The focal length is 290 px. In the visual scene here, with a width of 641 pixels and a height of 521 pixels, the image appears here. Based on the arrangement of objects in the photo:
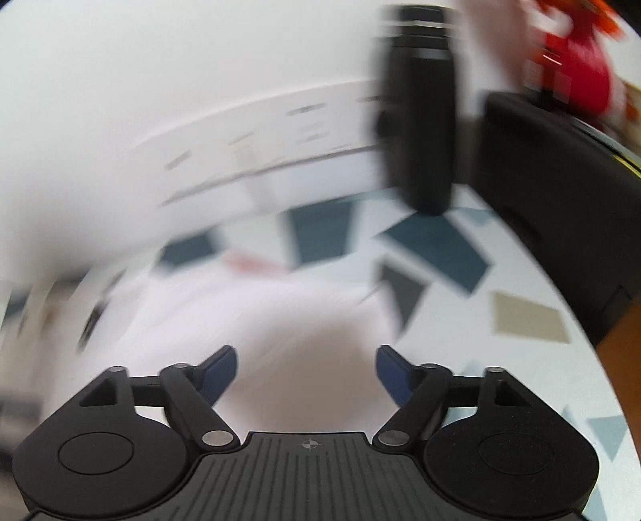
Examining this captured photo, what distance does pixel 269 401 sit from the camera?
21.7cm

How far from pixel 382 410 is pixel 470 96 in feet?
1.305

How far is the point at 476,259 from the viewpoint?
279mm

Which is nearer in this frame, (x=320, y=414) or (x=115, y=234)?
(x=320, y=414)

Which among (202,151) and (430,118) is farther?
(202,151)

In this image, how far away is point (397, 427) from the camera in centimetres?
6.1

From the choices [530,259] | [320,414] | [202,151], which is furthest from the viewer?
[202,151]

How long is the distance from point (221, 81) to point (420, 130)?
0.761 feet

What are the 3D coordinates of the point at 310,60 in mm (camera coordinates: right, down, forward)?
(-1, -254, 282)

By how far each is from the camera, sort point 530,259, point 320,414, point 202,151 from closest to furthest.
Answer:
1. point 320,414
2. point 530,259
3. point 202,151

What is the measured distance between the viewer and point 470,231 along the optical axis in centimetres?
30.6

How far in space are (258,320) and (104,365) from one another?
0.181 m

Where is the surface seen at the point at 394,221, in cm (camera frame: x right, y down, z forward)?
(9.8, -6.7, 33.8)

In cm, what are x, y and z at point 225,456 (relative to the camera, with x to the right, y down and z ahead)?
(-1.7, 3.5, 5.1)

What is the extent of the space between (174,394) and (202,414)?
14mm

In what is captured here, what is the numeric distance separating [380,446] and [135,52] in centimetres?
40.2

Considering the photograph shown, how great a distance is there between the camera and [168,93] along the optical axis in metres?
0.272

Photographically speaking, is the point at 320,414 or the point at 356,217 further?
the point at 356,217

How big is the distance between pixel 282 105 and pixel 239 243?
0.178 meters

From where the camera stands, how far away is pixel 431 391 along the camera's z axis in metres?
0.077

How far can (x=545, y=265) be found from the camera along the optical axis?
0.273m

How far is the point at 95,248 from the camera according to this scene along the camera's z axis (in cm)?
37.9

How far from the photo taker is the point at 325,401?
0.212m
